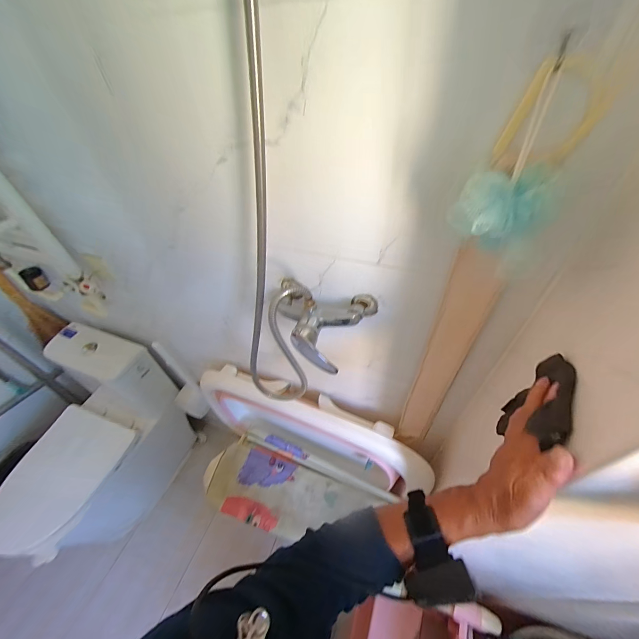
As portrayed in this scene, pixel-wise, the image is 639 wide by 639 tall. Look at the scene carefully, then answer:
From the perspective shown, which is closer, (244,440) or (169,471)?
(244,440)

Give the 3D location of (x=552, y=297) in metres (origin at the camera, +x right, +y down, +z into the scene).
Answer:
(0.317, -0.030, 0.402)

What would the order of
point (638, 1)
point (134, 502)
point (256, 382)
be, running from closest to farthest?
point (638, 1) < point (256, 382) < point (134, 502)

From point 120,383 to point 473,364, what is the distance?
1230 mm

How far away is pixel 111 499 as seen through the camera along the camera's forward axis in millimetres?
1258

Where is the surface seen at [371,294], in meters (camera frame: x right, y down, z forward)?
(0.094, -0.046, 0.540)

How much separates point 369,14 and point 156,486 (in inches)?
70.92

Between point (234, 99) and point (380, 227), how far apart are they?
0.837 feet

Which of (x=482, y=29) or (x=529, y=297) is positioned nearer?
(x=482, y=29)

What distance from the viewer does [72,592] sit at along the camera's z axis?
122.3cm

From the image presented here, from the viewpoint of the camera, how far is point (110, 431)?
4.285 ft

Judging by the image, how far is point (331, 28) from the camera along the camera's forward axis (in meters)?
0.30

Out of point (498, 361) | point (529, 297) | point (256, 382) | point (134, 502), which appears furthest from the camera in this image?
point (134, 502)

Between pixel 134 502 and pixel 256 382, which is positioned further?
pixel 134 502

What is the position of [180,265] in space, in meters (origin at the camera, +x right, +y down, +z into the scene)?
(-0.514, -0.201, 1.094)

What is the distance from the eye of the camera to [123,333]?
3.830ft

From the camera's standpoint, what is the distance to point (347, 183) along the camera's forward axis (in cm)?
41.6

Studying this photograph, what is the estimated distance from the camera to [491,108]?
0.30 m

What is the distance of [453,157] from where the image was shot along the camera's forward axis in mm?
344

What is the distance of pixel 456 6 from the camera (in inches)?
10.38

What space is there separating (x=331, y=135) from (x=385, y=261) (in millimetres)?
194

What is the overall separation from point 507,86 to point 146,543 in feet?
6.02

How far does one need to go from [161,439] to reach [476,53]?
154.9 cm
